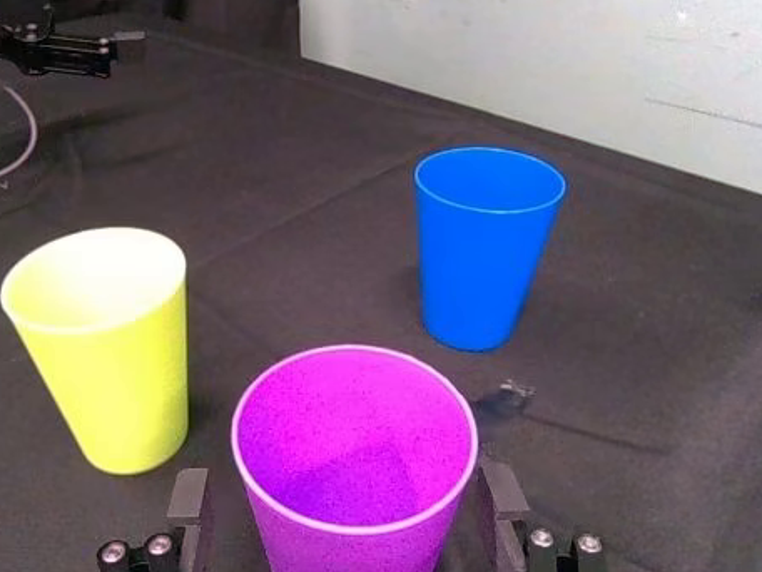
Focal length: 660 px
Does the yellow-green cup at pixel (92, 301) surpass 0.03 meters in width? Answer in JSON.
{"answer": true}

